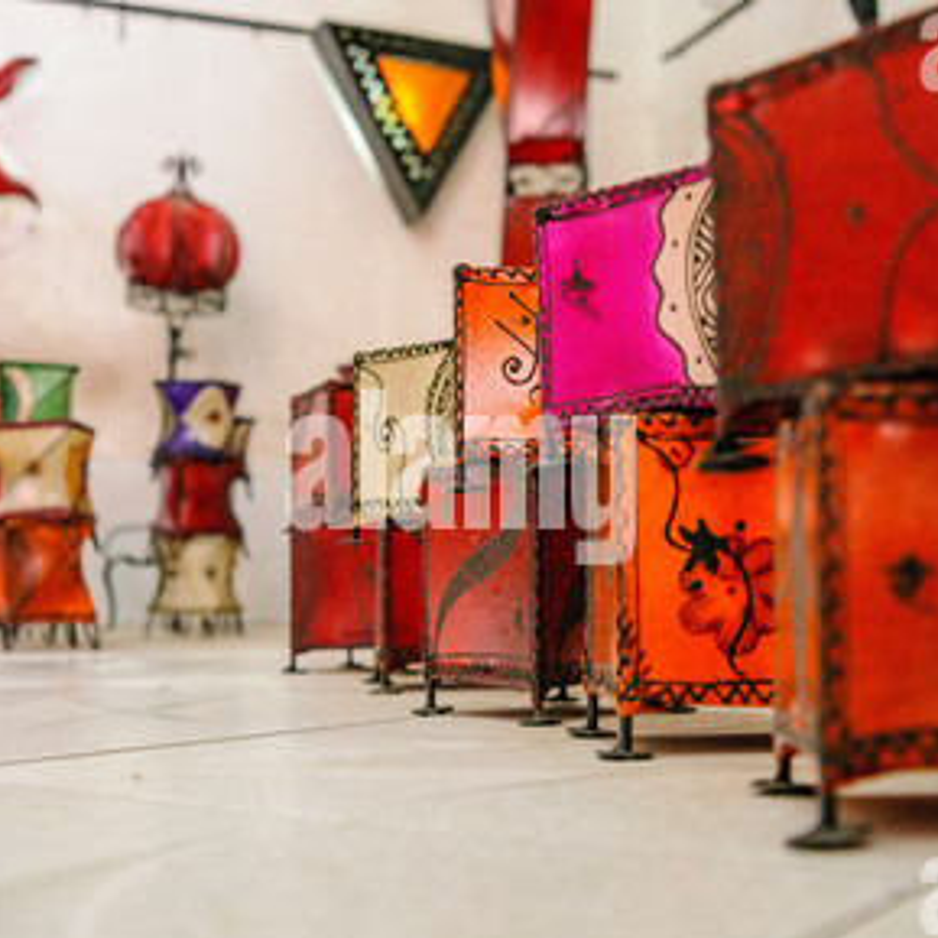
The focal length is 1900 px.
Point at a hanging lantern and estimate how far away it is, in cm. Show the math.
Location: (176, 258)
Opposite edges: (173, 378), (180, 157)
Size in pixels = sqrt((180 - 173)^2 + (378 - 157)^2) = 221 px
Actual size ≈ 36.7 cm
Distance = focal length * actual size / size in pixels = 1900 * 36.7 / 221 = 315.5 cm
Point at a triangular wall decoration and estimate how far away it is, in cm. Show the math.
Location: (407, 105)
Opposite edges: (368, 30), (443, 180)
Size in pixels = sqrt((443 - 368)^2 + (180 - 30)^2) = 168 px
Actual size ≈ 31.4 cm
Distance = focal length * actual size / size in pixels = 1900 * 31.4 / 168 = 355.1 cm
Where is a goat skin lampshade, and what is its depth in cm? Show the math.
Location: (628, 296)
Opposite edges: (615, 410), (644, 180)
Size in pixels = sqrt((644 - 615)^2 + (410 - 180)^2) = 232 px
Actual size ≈ 16.9 cm
Distance = focal length * actual size / size in pixels = 1900 * 16.9 / 232 = 138.4 cm
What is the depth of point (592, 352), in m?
1.407
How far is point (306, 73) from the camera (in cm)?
364.5
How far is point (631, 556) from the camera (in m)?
1.352
